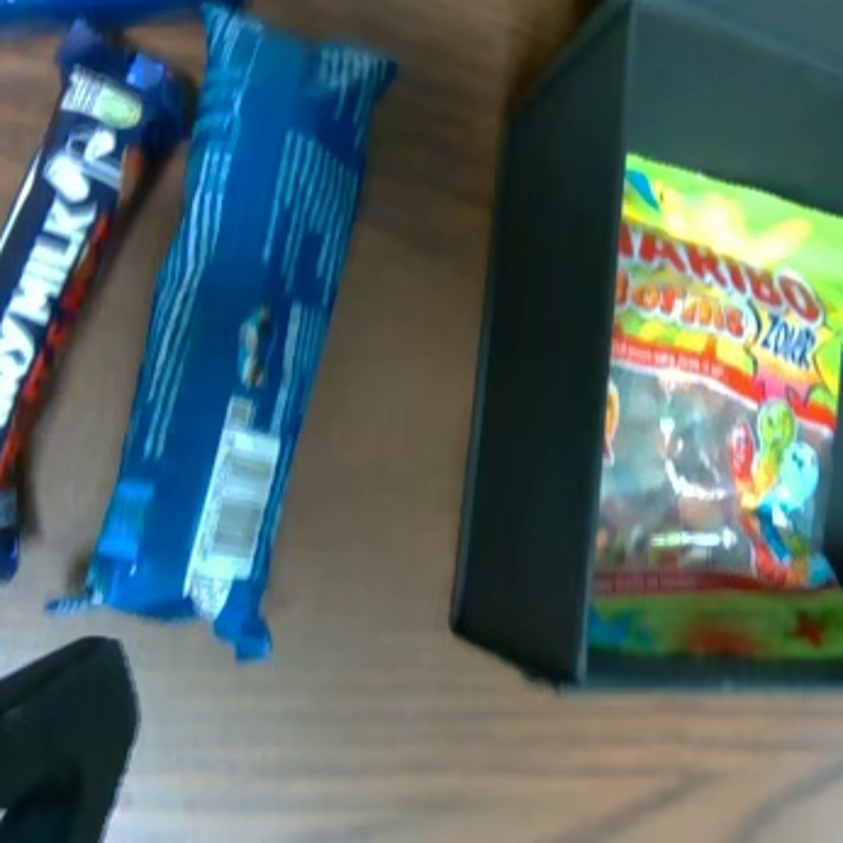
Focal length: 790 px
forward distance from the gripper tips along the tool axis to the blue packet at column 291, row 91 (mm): 158
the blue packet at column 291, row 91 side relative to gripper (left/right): left
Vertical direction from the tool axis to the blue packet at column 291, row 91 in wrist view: up
